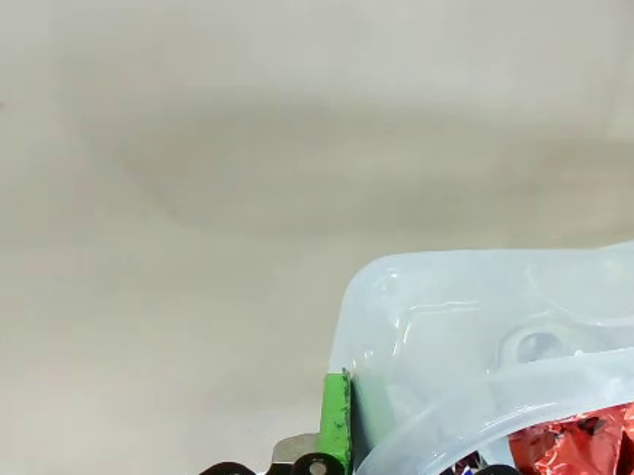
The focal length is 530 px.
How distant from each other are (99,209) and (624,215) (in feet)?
1.359

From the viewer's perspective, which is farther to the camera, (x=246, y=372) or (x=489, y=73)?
(x=246, y=372)

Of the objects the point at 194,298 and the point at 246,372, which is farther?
the point at 246,372

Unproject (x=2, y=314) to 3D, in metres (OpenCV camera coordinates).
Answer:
(-0.206, 0.046, 0.300)

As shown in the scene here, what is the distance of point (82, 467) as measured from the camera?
14.76 inches

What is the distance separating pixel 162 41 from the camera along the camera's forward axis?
260 millimetres

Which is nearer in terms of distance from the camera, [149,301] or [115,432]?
[149,301]

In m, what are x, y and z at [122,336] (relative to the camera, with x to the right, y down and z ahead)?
(-0.130, 0.064, 0.332)

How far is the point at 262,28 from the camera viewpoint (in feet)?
0.889

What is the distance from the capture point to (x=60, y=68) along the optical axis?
25.0 centimetres

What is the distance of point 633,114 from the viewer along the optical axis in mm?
363

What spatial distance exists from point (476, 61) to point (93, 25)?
0.226 meters

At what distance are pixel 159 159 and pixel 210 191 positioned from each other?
0.118 feet

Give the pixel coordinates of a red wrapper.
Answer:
(596,446)

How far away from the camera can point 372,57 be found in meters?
0.295

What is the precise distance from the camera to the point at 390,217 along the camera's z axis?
1.138ft

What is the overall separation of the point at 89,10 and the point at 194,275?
6.77 inches

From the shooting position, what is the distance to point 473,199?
35.9cm
